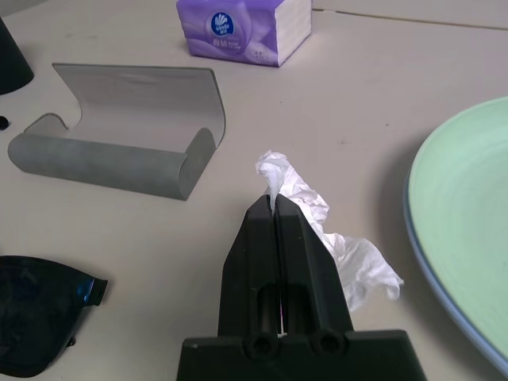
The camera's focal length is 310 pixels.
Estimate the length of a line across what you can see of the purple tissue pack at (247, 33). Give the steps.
Real size ≈ 14.6 cm
Edge pixels: (184, 33), (309, 33)
Size in the image = 309 - 184 = 125 px
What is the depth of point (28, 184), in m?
0.245
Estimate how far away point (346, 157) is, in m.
0.227
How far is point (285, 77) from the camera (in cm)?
31.6
